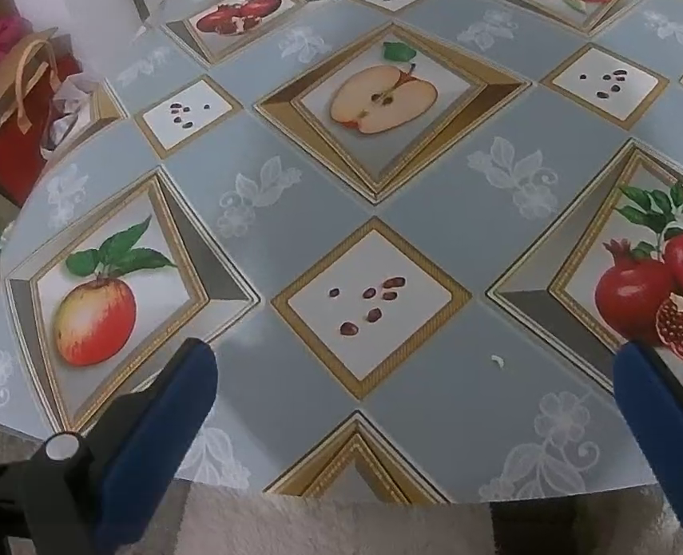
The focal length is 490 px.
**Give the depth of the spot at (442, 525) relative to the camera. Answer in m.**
0.173m.

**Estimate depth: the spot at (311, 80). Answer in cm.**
32.7cm.

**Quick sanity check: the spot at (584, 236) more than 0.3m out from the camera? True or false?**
False.

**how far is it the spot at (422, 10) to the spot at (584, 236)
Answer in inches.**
9.6in.

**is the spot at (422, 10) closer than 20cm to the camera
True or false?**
False.

